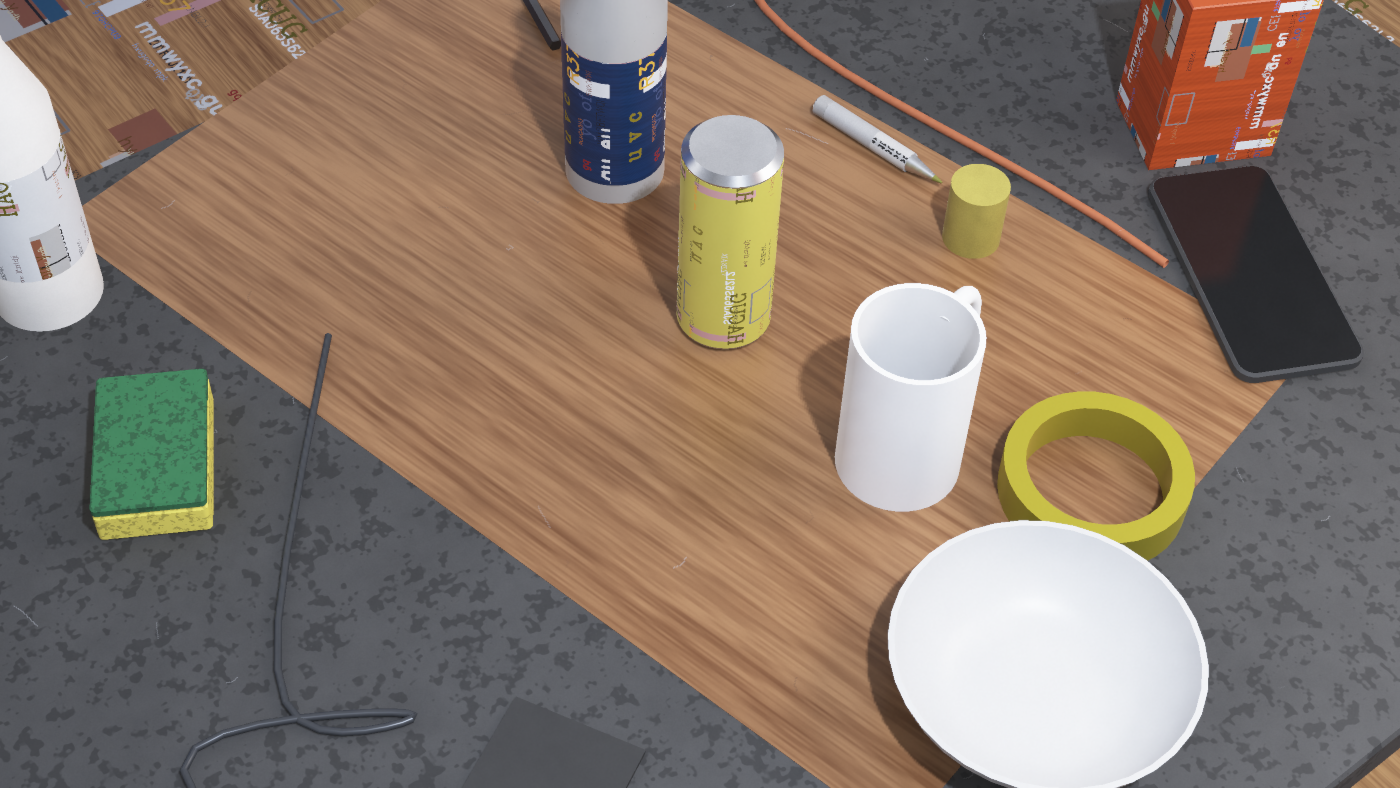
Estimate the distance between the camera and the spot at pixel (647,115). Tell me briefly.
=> The spot at pixel (647,115) sits about 1.157 meters away.
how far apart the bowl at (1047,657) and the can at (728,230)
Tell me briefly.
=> roughly 0.270 meters
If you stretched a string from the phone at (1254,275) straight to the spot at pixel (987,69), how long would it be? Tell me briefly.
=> Just about 0.226 meters.
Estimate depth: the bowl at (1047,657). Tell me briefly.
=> Approximately 1.006 meters.
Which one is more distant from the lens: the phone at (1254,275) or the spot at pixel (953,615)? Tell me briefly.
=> The phone at (1254,275) is deeper.
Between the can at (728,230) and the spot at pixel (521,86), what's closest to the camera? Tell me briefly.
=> The can at (728,230), it seems.
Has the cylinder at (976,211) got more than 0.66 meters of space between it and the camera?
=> Yep
